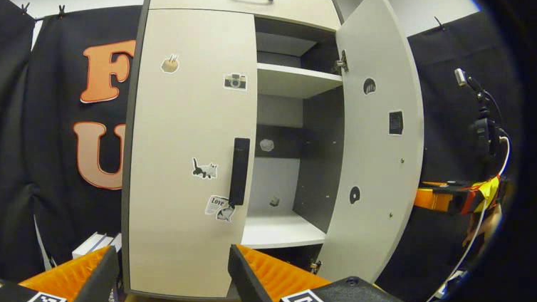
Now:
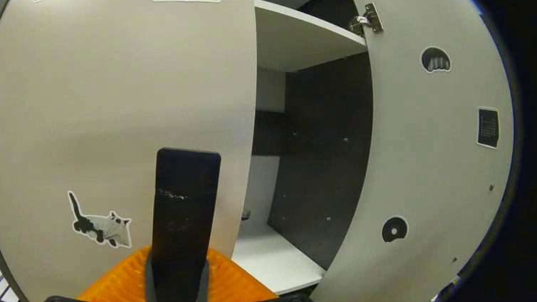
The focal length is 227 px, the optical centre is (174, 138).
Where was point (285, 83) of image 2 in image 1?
[302, 107]
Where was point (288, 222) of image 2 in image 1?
[305, 205]
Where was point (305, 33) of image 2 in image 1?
[302, 79]
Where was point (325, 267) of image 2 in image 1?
[325, 231]
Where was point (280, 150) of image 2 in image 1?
[299, 155]
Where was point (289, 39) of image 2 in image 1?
[294, 82]
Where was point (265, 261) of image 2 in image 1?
[286, 228]
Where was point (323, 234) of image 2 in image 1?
[324, 208]
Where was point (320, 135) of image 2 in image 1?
[321, 142]
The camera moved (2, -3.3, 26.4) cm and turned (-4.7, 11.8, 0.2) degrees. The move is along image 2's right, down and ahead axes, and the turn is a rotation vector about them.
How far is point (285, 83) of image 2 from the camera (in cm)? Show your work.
In image 1: (302, 107)
Lens distortion: too large to triangulate
Depth by eye ≈ 52.3 cm
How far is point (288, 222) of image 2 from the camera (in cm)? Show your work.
In image 1: (305, 205)
Lens distortion: too large to triangulate
Depth by eye ≈ 45.4 cm
